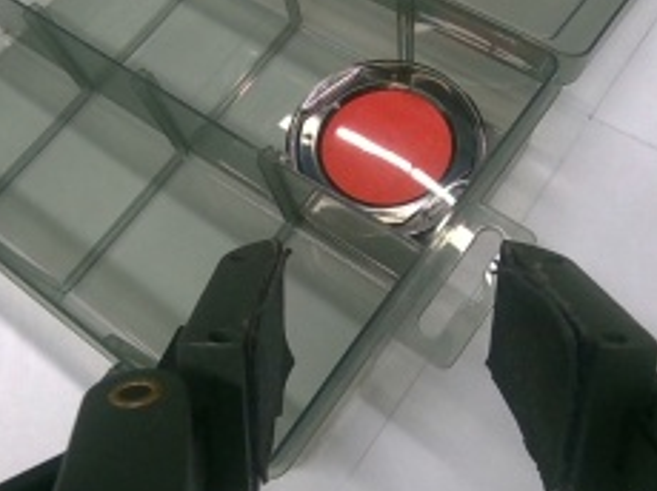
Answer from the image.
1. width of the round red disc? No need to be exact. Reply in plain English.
I'd put it at 4 centimeters.
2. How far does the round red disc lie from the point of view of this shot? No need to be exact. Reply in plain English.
19 centimeters, roughly.
